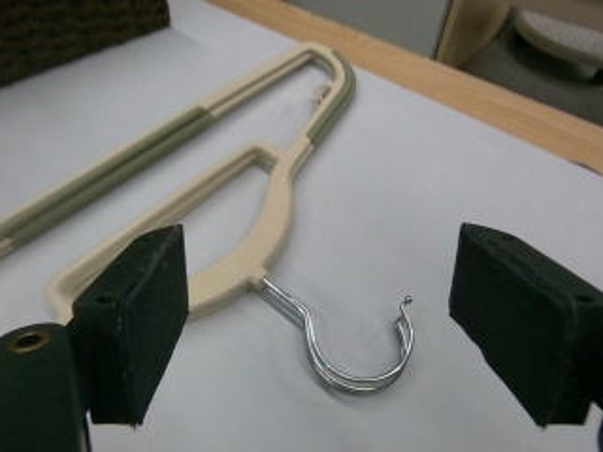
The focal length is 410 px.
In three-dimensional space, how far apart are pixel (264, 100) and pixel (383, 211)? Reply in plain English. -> approx 0.140 m
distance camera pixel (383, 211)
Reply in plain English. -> Estimated at 0.253 m.
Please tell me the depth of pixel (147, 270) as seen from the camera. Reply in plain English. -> That's 0.078 m.
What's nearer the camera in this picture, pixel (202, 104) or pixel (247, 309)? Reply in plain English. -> The nearer one is pixel (247, 309).
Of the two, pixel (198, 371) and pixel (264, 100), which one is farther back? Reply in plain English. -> Looks like pixel (264, 100).
